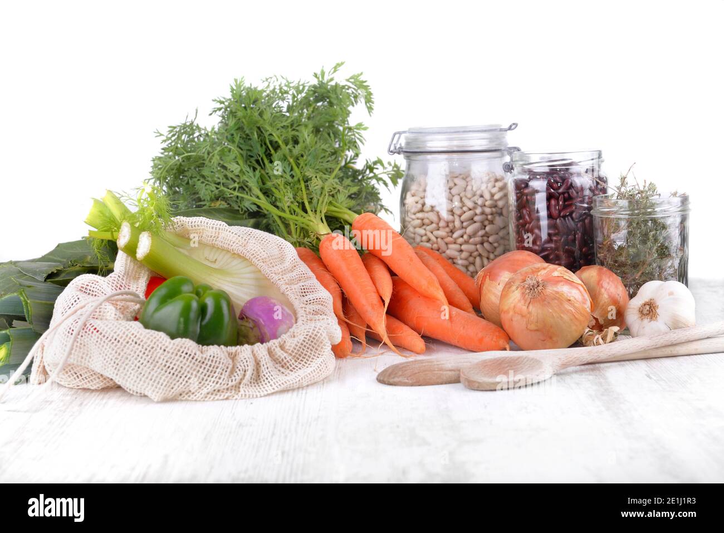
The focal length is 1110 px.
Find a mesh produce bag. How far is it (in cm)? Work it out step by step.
Pixel: (187, 358)
Endpoints: (35, 347), (334, 319)
Apparent size = √((334 − 35)² + (347 − 319)²) = 300 px
Actual size ≈ 26.1 cm
Depth = focal length × actual size ÷ apparent size = 1110 × 26.1 ÷ 300 = 96.6 cm
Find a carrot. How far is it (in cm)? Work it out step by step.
Pixel: (443, 327)
Endpoints: (392, 298), (508, 347)
Apparent size = √((508 − 392)² + (347 − 298)²) = 126 px
Actual size ≈ 12.3 cm
Depth = focal length × actual size ÷ apparent size = 1110 × 12.3 ÷ 126 = 108.4 cm
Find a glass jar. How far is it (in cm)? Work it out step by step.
Pixel: (455, 192)
Endpoints: (444, 128), (471, 274)
Apparent size = √((471 − 444)² + (274 − 128)²) = 148 px
Actual size ≈ 16.2 cm
Depth = focal length × actual size ÷ apparent size = 1110 × 16.2 ÷ 148 = 121.5 cm
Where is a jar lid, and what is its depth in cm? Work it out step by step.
Pixel: (449, 140)
Endpoints: (387, 147), (516, 127)
Apparent size = √((516 − 387)² + (147 − 127)²) = 131 px
Actual size ≈ 14.2 cm
Depth = focal length × actual size ÷ apparent size = 1110 × 14.2 ÷ 131 = 120.3 cm
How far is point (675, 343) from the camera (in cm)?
102.1
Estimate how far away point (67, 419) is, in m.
0.912
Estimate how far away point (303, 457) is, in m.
0.842
